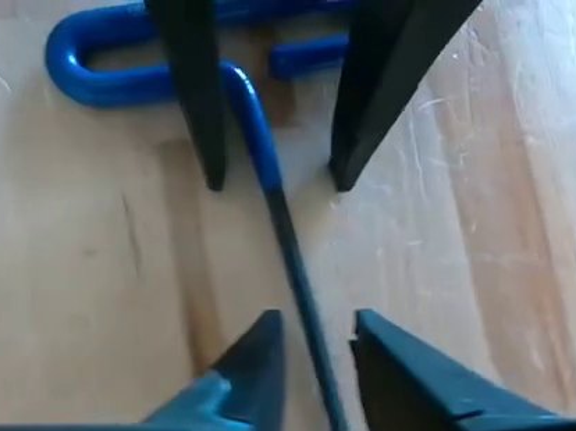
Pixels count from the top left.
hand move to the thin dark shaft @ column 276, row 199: 12 mm left, 25 mm up, 30 mm forward.
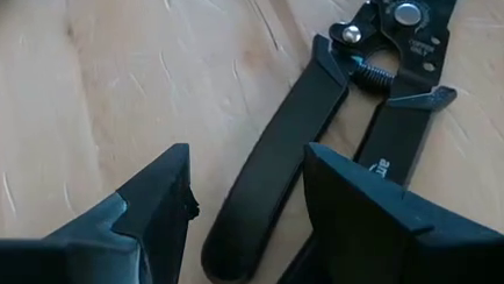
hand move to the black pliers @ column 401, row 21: 57 mm right, 33 mm up, 41 mm forward.
